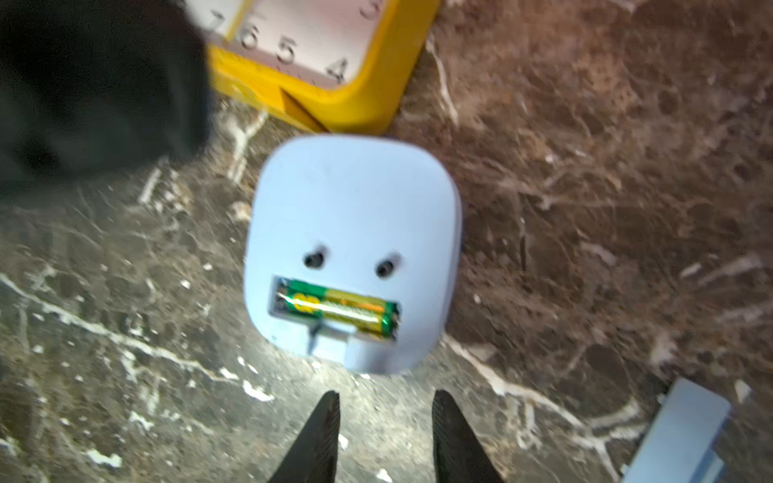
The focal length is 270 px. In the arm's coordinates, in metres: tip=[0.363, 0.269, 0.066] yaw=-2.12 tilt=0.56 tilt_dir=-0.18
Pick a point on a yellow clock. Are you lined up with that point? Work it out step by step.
Yellow clock: pixel (318, 61)
Where the gripper would land: (405, 356)
Offset right in the picture ~ -0.035 m
Offset up in the picture ~ 0.132 m
Picture right, in the arm's axes = (cos(yaw), sin(yaw)) = (cos(-2.12), sin(-2.12)) = (-0.522, -0.853)
Picture up, in the arm's axes = (-sin(yaw), cos(yaw)) = (0.853, -0.522)
Move = offset right * picture right + offset up * picture up = -0.035 * (-0.522, -0.853) + 0.132 * (0.853, -0.522) = (0.131, -0.039) m
Goal = tip + move = (0.363, 0.269) + (0.131, -0.039) = (0.494, 0.230) m
Distance to move = sqrt(0.131**2 + (-0.039)**2) = 0.137 m
Lined up (within 0.02 m)? 0.137 >= 0.02, so no
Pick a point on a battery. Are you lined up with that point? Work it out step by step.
Battery: pixel (371, 314)
Where the gripper would land: (405, 356)
Offset right in the picture ~ -0.008 m
Offset up in the picture ~ 0.026 m
Picture right, in the arm's axes = (cos(yaw), sin(yaw)) = (cos(-2.12), sin(-2.12)) = (-0.522, -0.853)
Picture up, in the arm's axes = (-sin(yaw), cos(yaw)) = (0.853, -0.522)
Move = offset right * picture right + offset up * picture up = -0.008 * (-0.522, -0.853) + 0.026 * (0.853, -0.522) = (0.026, -0.007) m
Goal = tip + move = (0.363, 0.269) + (0.026, -0.007) = (0.389, 0.262) m
Distance to move = sqrt(0.026**2 + (-0.007)**2) = 0.027 m
Lined up (within 0.02 m)? 0.027 >= 0.02, so no
